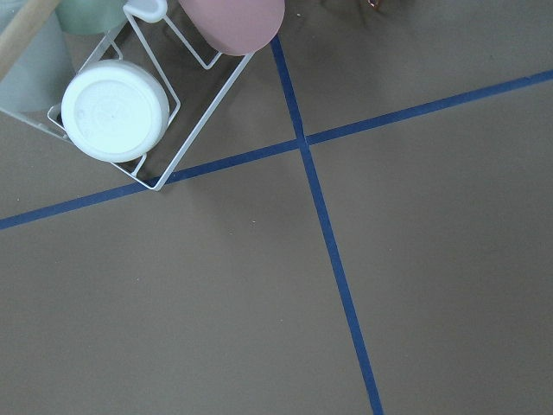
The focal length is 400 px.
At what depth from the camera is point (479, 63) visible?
399mm

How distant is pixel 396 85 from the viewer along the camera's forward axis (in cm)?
40.0

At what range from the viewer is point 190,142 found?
398 millimetres

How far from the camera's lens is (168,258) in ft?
1.301

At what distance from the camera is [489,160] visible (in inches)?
15.55

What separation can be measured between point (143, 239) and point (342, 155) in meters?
0.213

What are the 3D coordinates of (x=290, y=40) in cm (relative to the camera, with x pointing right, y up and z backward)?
(1.4, 17.1, -40.4)

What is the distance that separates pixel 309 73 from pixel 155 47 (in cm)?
15.7

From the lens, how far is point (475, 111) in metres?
0.397

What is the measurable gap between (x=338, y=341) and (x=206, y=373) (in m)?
0.132

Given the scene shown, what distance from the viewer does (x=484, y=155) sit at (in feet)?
1.296

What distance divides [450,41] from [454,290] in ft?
0.810

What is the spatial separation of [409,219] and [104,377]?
33.5 cm

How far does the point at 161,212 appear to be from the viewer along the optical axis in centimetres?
39.9

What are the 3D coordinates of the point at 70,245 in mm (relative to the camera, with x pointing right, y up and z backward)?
(-205, -35, -399)

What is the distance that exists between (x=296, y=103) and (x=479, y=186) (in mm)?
197

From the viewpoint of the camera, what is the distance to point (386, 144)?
0.398 meters

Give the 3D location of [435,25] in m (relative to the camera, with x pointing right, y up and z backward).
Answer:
(0.159, 0.185, -0.402)
